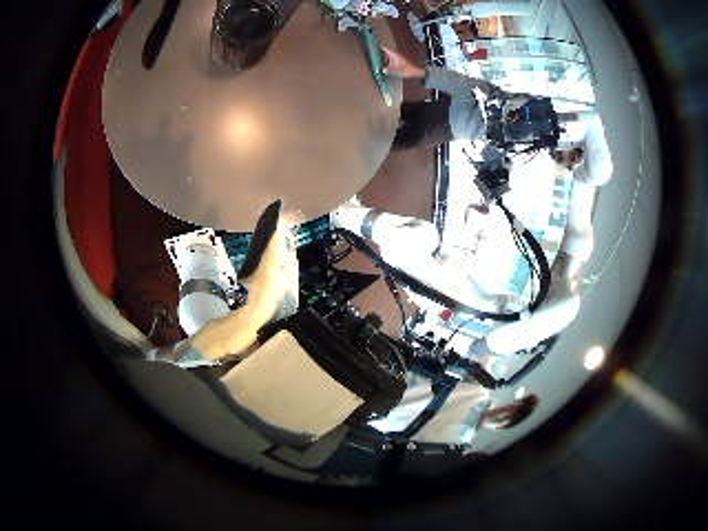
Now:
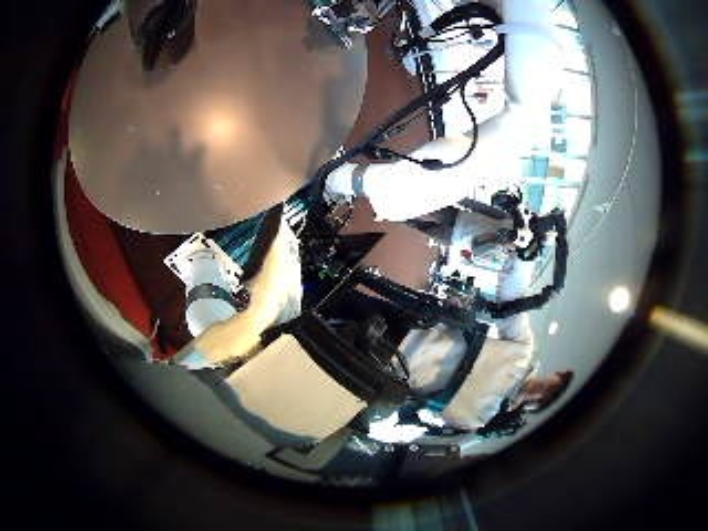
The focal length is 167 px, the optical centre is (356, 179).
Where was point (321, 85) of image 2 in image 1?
[358, 132]
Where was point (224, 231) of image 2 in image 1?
[232, 236]
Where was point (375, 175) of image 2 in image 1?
[384, 223]
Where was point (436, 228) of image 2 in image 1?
[420, 286]
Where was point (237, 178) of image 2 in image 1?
[268, 192]
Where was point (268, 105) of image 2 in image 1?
[312, 138]
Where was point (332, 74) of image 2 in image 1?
[369, 125]
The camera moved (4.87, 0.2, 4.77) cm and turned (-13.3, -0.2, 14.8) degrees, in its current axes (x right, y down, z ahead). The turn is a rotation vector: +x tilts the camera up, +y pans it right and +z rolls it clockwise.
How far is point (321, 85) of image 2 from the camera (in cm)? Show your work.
Match in image 1: (358, 132)
Lens distortion: too large to triangulate
Depth by eye: about 39.4 cm
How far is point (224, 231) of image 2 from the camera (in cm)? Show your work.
Match in image 1: (232, 236)
Lens distortion: too large to triangulate
Depth by eye: about 31.3 cm
